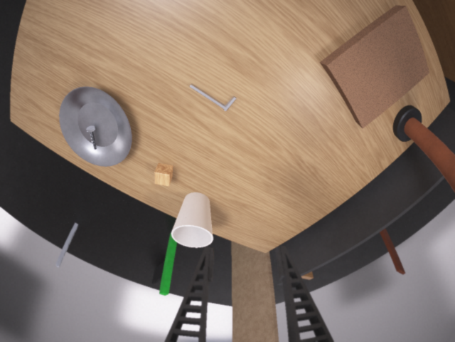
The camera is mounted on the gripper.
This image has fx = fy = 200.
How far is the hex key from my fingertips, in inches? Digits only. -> 10.7
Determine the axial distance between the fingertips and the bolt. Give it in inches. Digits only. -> 9.9
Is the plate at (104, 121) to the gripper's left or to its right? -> left
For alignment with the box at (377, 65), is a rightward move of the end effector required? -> yes
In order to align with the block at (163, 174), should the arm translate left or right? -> left
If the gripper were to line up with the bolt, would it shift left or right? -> left
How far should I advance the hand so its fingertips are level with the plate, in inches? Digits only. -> 10.6
